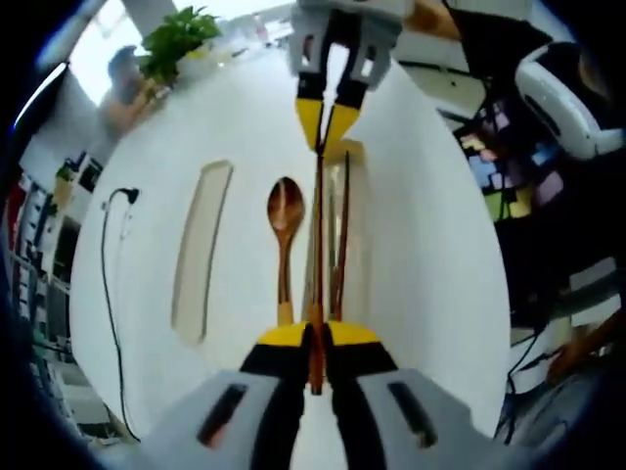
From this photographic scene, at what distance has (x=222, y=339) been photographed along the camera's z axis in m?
0.18

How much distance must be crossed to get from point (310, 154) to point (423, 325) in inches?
8.98

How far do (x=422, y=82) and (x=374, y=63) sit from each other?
191.3 centimetres

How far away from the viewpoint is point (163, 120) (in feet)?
1.42

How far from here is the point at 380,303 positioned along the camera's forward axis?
16.8 cm

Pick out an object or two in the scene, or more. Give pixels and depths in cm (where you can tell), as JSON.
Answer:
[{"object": "white table", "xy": [215, 118], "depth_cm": 33.6}, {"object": "black cable", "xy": [106, 284]}, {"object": "wooden spoon", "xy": [285, 241], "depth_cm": 19.8}, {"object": "potted plant", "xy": [176, 34]}]

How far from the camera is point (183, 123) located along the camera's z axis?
1.225ft

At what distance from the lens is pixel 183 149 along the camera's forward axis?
31.9 centimetres

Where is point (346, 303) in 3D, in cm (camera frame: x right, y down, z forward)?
(2.4, 6.1, 17.1)

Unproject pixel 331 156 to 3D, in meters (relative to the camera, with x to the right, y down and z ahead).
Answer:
(0.014, -0.092, 0.234)

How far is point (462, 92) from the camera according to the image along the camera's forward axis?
1.20m

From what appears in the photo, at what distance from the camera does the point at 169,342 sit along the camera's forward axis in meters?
0.18

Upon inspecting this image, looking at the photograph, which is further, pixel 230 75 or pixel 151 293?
pixel 230 75

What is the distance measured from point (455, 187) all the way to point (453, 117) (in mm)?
294

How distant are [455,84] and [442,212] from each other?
2.14 meters

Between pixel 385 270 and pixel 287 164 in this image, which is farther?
pixel 287 164

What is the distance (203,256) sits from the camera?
216 millimetres

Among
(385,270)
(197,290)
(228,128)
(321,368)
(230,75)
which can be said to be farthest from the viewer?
(230,75)
